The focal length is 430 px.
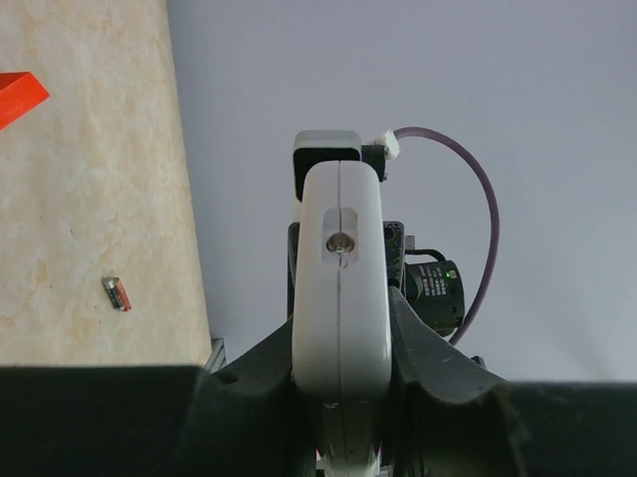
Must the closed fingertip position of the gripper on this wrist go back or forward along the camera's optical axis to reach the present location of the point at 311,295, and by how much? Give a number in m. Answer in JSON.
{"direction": "back", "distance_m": 0.068}

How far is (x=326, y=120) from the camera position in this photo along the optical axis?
2.701ft

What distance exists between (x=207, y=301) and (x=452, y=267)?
65.1cm

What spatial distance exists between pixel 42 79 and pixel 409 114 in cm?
60.0

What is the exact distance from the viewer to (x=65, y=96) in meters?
0.436

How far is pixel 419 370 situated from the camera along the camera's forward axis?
0.269 feet

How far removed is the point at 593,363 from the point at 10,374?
112.4 centimetres

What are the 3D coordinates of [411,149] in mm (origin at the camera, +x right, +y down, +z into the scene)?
(183, -174, 828)

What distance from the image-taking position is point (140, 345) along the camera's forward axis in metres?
0.555

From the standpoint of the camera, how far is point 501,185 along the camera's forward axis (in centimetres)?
84.1

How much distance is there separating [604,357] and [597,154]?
0.456 m

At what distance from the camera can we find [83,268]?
44.4cm

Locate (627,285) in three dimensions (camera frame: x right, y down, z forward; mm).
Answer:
(675, 103, 878)

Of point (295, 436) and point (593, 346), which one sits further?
point (593, 346)

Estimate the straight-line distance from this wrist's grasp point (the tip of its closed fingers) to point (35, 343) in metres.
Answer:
0.333

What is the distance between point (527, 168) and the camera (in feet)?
2.734

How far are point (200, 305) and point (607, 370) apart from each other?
2.941 ft

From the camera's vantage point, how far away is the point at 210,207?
85.7 cm

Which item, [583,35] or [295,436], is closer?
[295,436]

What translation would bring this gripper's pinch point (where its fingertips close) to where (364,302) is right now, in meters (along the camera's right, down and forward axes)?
(-0.004, -0.007, -0.069)

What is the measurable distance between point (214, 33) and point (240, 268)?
44.5cm

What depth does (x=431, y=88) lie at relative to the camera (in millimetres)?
808

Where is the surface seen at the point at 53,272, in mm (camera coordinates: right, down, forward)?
(-232, 30, 397)

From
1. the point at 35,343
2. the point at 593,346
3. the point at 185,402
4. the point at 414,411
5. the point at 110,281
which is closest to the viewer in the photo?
the point at 185,402

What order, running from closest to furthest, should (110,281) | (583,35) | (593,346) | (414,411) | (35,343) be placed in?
(414,411)
(35,343)
(110,281)
(583,35)
(593,346)

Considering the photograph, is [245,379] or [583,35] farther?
[583,35]

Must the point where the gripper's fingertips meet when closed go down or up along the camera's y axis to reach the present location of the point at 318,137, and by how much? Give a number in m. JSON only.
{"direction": "up", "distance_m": 0.083}
